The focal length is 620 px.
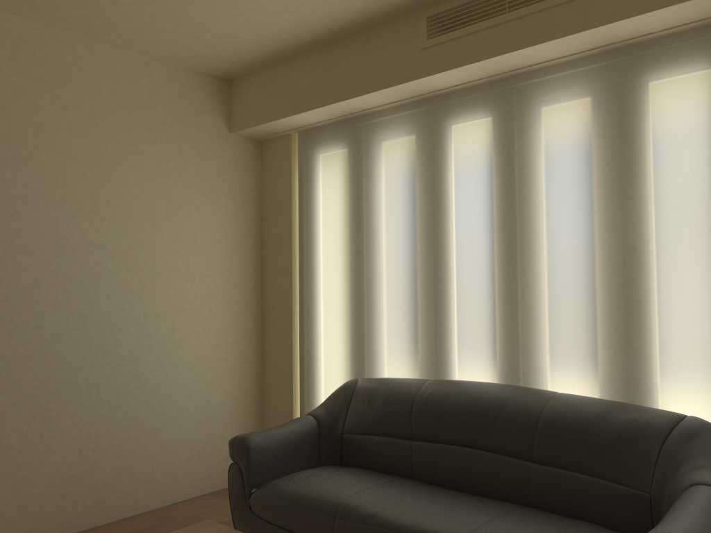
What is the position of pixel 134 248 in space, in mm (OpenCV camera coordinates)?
(-1435, -119, 3995)

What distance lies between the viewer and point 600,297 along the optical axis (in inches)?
120

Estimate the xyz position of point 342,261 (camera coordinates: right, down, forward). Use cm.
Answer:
(-9, -4, 420)

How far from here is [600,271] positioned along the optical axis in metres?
3.05

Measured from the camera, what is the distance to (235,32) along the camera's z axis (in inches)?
148

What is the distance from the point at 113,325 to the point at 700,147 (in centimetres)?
339

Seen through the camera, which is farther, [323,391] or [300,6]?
[323,391]

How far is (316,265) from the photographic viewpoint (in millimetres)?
4366

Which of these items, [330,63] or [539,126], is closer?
[539,126]

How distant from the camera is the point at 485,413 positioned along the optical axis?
3007 mm

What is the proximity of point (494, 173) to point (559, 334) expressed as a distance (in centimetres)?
96

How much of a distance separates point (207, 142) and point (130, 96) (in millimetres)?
629

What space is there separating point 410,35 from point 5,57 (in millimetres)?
2284

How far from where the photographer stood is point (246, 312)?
4665mm

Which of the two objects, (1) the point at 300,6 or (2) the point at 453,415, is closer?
(2) the point at 453,415

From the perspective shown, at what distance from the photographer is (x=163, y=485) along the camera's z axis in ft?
13.4

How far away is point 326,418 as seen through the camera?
12.0 ft

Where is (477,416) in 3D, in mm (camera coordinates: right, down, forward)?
(599, 736, 3027)

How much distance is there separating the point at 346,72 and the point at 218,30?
81cm

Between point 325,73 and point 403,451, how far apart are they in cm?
236

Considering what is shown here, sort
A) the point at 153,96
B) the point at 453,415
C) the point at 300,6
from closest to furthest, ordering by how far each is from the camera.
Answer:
the point at 453,415, the point at 300,6, the point at 153,96

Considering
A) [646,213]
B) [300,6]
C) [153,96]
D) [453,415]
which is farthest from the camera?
[153,96]

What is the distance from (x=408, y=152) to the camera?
3850mm
